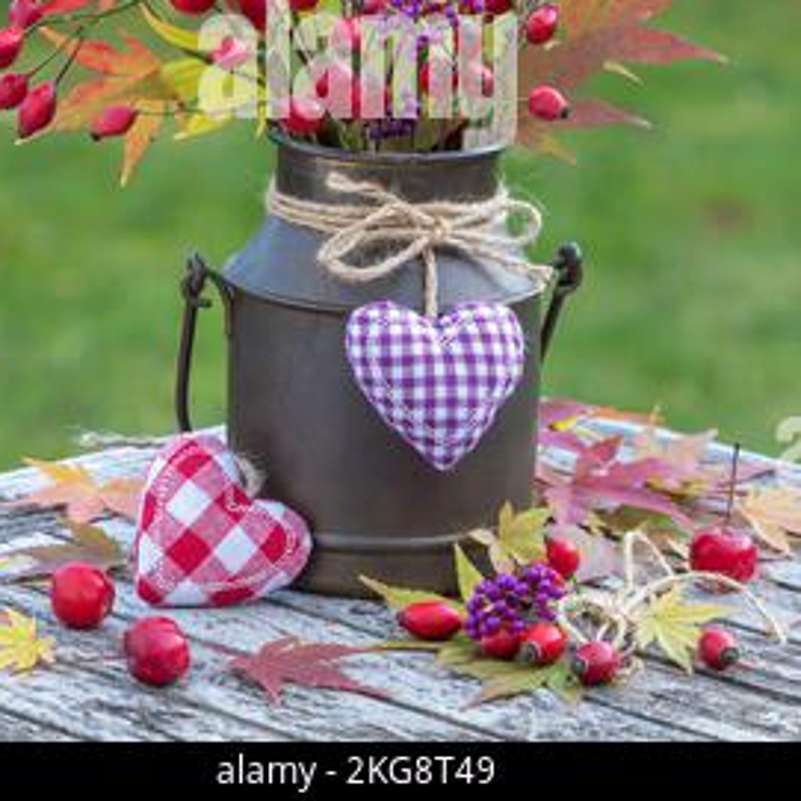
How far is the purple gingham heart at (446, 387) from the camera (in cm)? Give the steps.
Edges: (344, 352), (526, 352)
Physical size ~ 6.5 cm
Apparent size = 526 - 344 = 182 px
Focal length ~ 4170 px
Distance = focal length * physical size / apparent size = 4170 * 6.5 / 182 = 148.9 cm
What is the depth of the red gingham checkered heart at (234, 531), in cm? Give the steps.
Edges: (135, 535), (311, 535)
Physical size ~ 6.5 cm
Apparent size = 311 - 135 = 176 px
Distance = focal length * physical size / apparent size = 4170 * 6.5 / 176 = 154.0 cm
